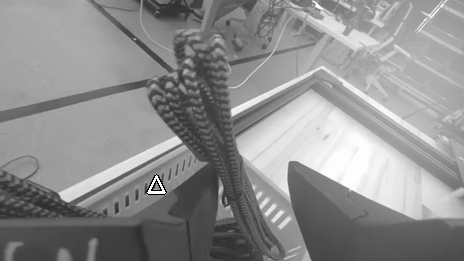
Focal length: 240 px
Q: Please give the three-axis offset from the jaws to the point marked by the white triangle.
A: Left by 0.065 m, down by 0.035 m and forward by 0.046 m.
